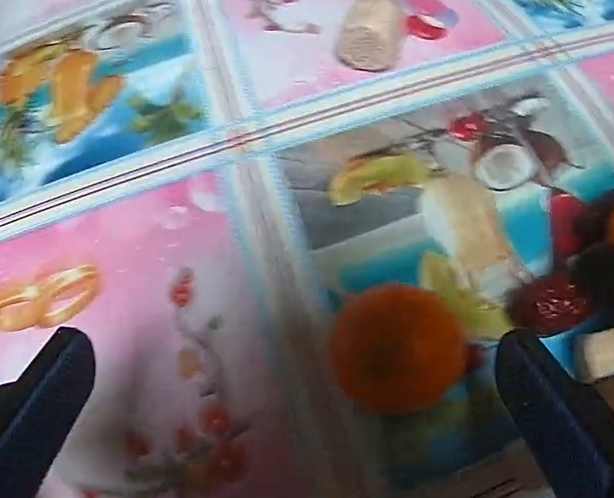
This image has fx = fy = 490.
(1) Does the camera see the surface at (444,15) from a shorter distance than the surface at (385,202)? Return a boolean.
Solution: false
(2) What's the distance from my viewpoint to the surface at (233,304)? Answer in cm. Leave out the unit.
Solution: 15.7
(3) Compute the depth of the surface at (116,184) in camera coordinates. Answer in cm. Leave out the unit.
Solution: 18.4
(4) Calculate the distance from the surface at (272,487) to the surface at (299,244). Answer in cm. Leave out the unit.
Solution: 7.9
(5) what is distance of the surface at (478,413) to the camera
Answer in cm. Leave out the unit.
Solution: 13.3
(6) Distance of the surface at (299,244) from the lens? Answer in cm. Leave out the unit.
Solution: 16.5
